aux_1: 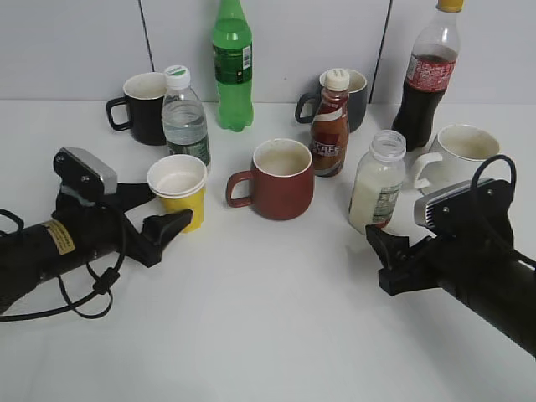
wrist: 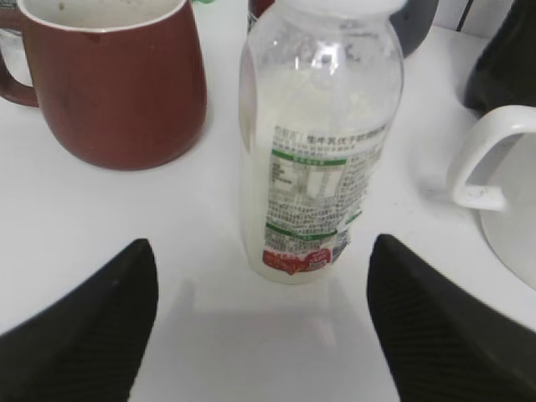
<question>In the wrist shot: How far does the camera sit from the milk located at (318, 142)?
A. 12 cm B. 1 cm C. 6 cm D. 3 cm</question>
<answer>A</answer>
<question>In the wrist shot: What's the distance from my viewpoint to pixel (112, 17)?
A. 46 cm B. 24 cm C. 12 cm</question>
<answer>B</answer>
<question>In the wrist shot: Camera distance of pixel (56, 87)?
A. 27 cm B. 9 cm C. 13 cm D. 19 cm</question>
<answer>D</answer>
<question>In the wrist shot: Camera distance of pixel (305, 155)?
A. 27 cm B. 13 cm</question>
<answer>B</answer>
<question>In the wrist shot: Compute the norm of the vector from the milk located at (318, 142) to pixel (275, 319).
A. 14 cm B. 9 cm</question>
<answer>B</answer>
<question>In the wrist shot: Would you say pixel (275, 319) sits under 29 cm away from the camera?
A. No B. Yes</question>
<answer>B</answer>
